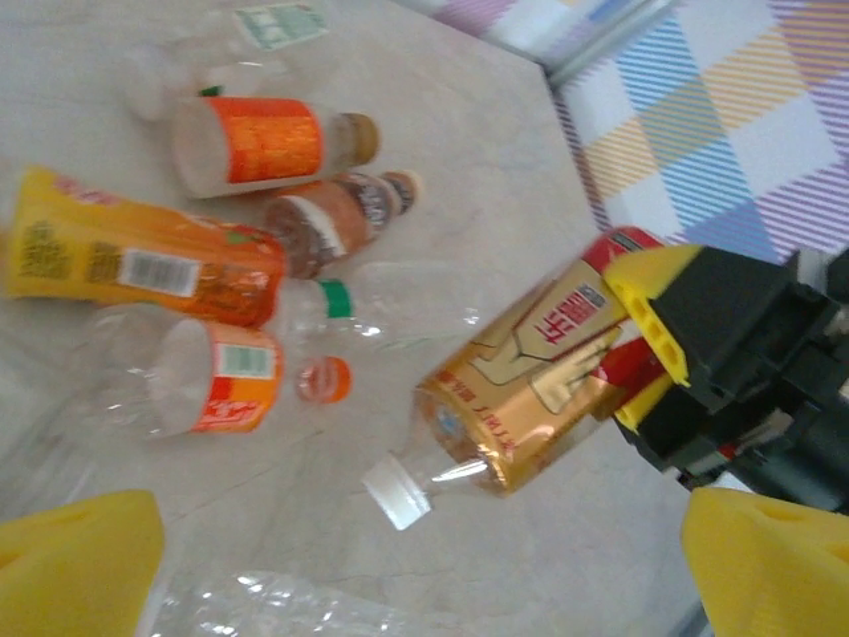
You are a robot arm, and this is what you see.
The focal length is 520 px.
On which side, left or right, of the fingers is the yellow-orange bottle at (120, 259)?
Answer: Left, I think.
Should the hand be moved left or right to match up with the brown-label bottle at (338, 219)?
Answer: Left, as far as I can tell.
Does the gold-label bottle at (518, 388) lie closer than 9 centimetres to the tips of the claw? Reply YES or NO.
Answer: NO
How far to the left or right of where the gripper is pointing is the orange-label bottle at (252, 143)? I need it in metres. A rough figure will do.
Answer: That's 0.10 metres left.
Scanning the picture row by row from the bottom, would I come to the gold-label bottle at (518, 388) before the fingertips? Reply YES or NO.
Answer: NO.
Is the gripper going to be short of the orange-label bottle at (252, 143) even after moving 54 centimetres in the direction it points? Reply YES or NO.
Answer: NO
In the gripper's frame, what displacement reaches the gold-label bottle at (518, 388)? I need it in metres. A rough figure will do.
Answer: Move 0.04 metres right, 0.05 metres down and 0.12 metres forward.
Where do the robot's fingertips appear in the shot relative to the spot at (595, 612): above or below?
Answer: The robot's fingertips appear above the spot at (595, 612) in the shot.
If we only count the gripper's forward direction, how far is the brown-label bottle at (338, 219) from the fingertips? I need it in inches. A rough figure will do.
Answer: That'd be 10 inches.
